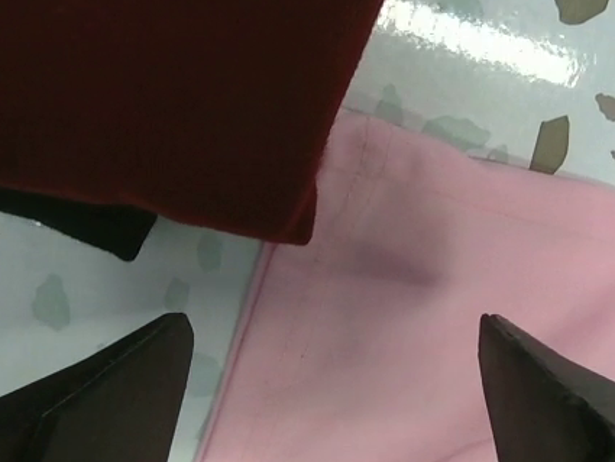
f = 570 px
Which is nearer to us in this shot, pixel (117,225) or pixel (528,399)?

Pixel (528,399).

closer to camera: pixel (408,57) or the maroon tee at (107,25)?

The maroon tee at (107,25).

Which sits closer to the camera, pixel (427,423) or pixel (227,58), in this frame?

Pixel (227,58).

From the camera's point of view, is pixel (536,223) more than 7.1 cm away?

Yes.

